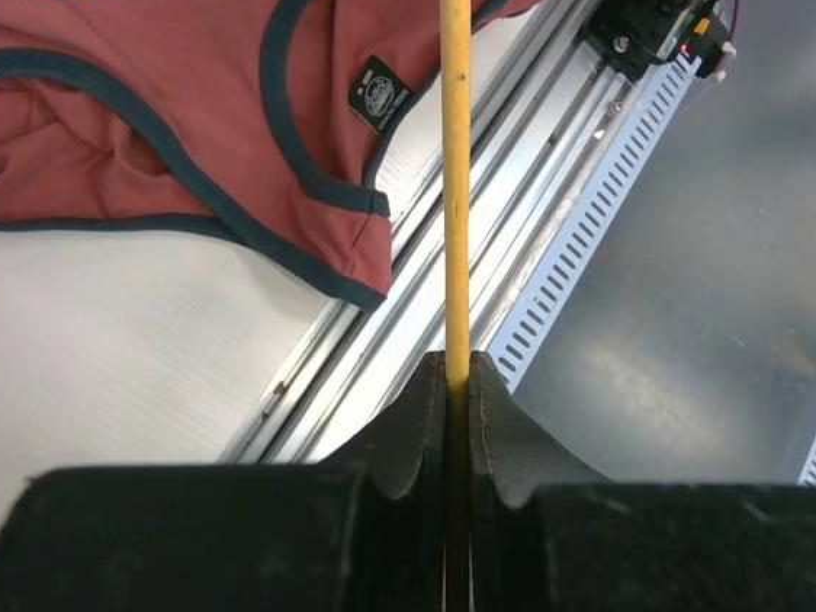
Q: Judging by the image, how wide do you think the small black label is?
1: 2.0 cm
2: 0.9 cm
3: 1.3 cm
4: 3.1 cm
A: 4: 3.1 cm
Q: What depth does the camera see the rust-red cloth at?
1: 59.5 cm
2: 33.8 cm
A: 2: 33.8 cm
Q: Distance of the rust-red cloth seen at (199, 85) relative to the small black label seen at (379, 92)?
1: 11.2 cm
2: 23.2 cm
A: 1: 11.2 cm
Q: What's the camera depth reading for the small black label?
1: 17.6 cm
2: 38.0 cm
3: 8.1 cm
4: 3.7 cm
A: 2: 38.0 cm
